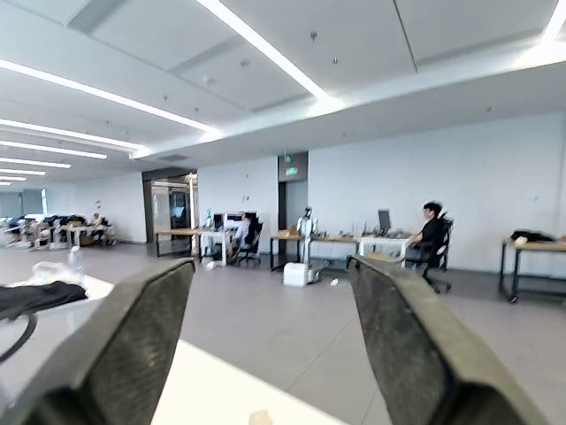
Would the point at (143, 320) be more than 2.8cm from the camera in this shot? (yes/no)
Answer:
Yes
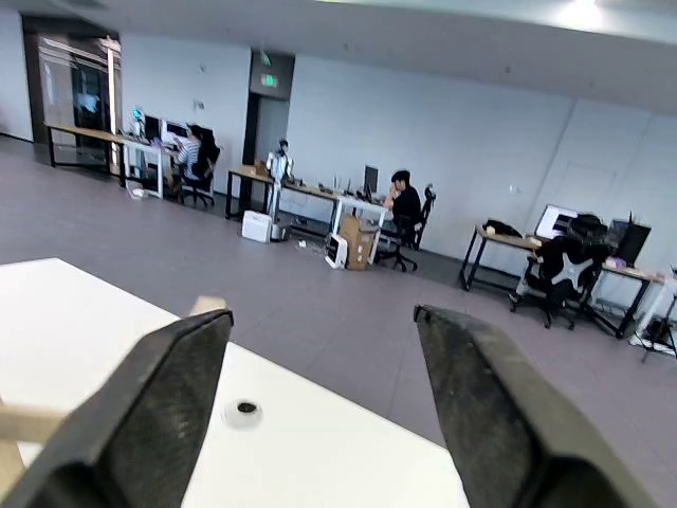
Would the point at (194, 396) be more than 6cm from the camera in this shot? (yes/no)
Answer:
Yes
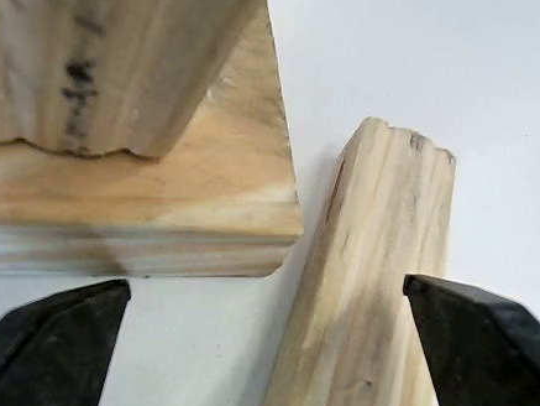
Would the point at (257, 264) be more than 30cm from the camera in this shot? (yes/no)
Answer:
No
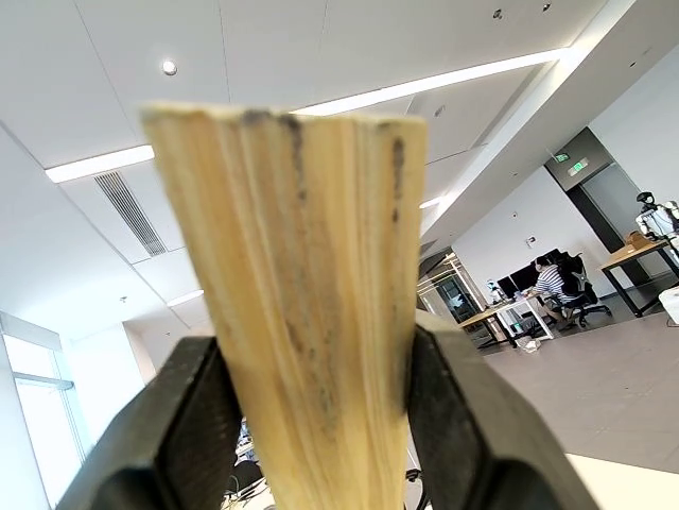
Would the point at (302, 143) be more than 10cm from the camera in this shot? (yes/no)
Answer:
No
